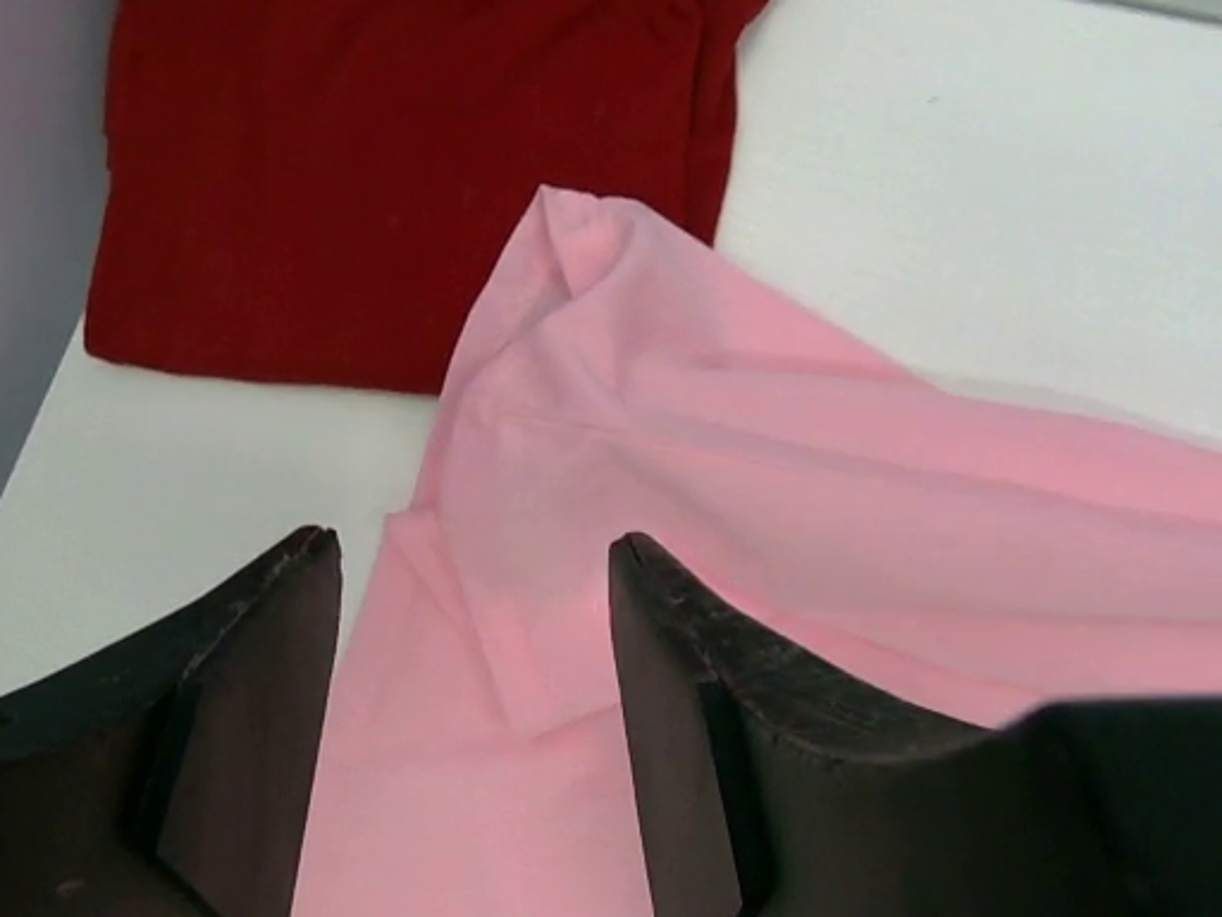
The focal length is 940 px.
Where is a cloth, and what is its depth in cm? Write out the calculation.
Pixel: (361, 53)
Endpoints: (108, 89), (731, 137)
Size in the image = sqrt((731 - 108)**2 + (137 - 89)**2) = 625 px
True size ~ 24.9 cm
Depth = focal length * true size / size in the image = 940 * 24.9 / 625 = 37.4 cm
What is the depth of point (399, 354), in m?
0.341
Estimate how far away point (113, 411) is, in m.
0.383
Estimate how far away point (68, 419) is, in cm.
38.7
